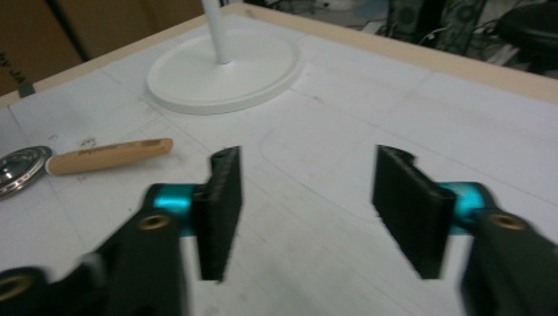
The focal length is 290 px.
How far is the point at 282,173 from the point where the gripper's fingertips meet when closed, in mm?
135

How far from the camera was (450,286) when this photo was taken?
170 mm

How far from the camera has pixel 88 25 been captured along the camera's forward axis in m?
1.437

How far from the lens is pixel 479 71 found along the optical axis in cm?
33.0

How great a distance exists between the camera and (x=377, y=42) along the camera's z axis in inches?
16.35

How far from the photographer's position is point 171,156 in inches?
10.92

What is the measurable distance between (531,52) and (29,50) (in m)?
2.032

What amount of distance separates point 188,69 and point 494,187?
358 mm

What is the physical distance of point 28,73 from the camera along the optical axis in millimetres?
1421

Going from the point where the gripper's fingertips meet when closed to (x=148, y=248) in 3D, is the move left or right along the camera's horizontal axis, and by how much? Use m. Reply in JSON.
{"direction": "left", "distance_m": 0.036}

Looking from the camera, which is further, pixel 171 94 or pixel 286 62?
pixel 286 62

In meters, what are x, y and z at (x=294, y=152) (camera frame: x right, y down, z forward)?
(0.014, -0.005, 0.265)

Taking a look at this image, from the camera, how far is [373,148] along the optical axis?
258 mm

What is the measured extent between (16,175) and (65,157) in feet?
0.177

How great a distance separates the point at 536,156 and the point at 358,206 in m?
0.157

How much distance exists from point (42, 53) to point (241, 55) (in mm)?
1575

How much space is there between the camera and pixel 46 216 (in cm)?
23.9

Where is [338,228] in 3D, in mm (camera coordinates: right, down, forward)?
(43, 51, 205)

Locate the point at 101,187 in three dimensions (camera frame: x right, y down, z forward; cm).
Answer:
(-16.0, 2.7, 25.6)

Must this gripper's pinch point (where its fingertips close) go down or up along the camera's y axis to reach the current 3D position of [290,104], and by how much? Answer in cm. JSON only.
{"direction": "up", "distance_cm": 6.5}

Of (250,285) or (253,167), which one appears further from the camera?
(253,167)

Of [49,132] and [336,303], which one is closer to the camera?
[336,303]

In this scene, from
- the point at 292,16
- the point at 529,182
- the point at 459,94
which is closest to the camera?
the point at 529,182

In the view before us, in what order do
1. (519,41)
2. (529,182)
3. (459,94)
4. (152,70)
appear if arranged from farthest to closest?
(519,41) > (152,70) > (459,94) > (529,182)

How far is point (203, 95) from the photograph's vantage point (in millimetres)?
332

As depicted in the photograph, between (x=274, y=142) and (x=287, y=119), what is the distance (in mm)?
38

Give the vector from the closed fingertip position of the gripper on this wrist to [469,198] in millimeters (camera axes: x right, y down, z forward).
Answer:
(42, 4, -37)
